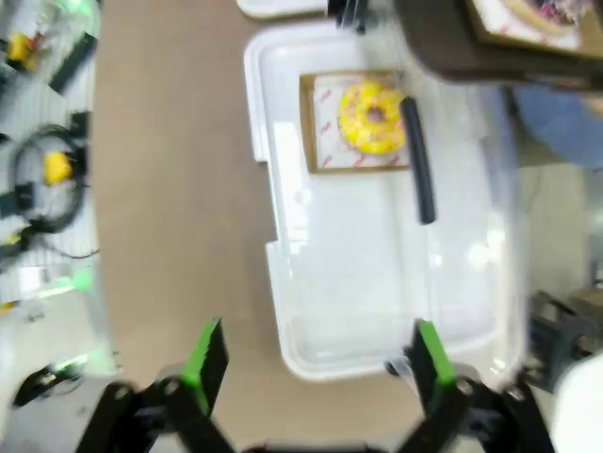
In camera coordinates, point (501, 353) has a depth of 416 mm.
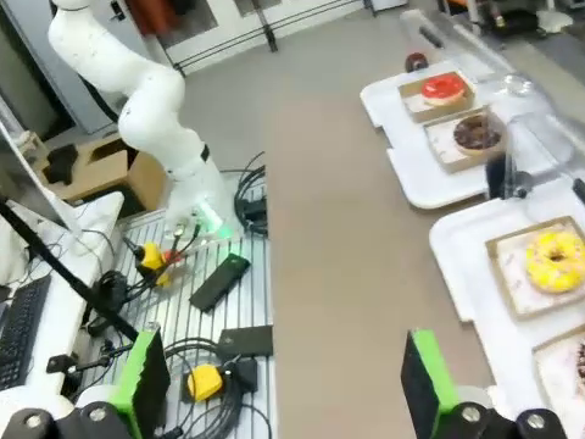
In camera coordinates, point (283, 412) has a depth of 533 mm.
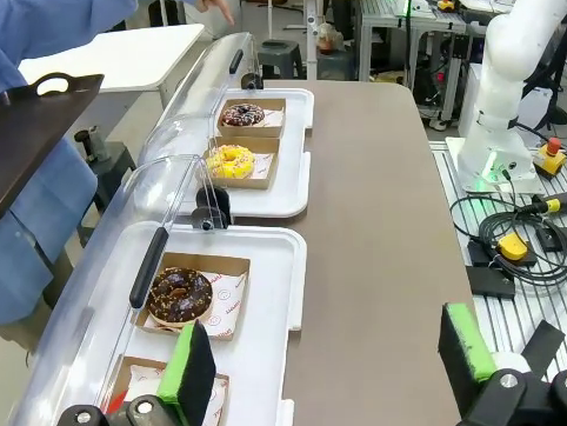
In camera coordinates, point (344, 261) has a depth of 649 mm.
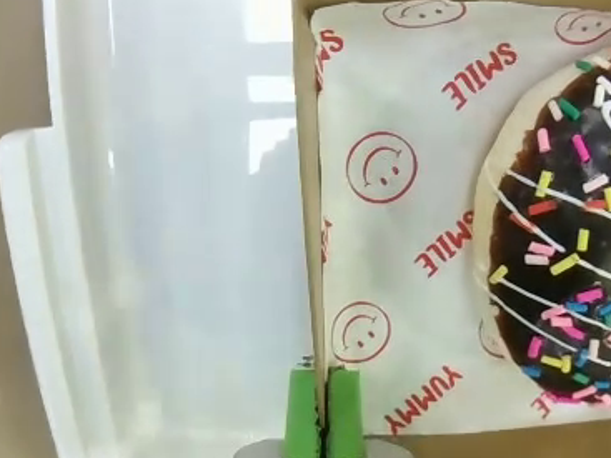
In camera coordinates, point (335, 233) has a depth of 157 mm.
